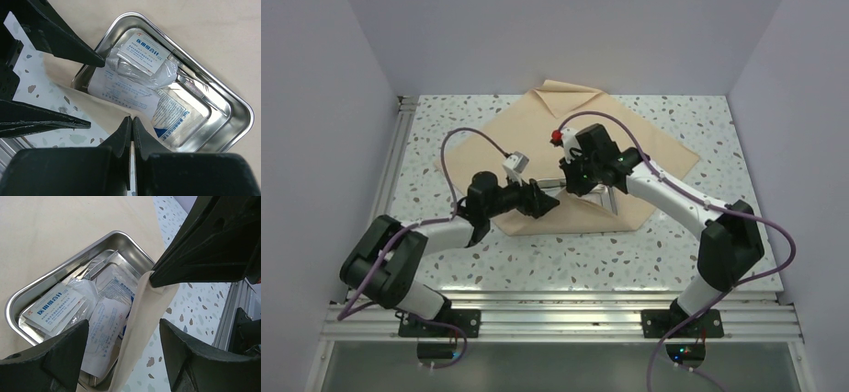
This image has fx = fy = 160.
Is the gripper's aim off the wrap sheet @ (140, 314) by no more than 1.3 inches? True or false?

true

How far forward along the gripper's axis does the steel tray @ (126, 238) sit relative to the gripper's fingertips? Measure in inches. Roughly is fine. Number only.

8

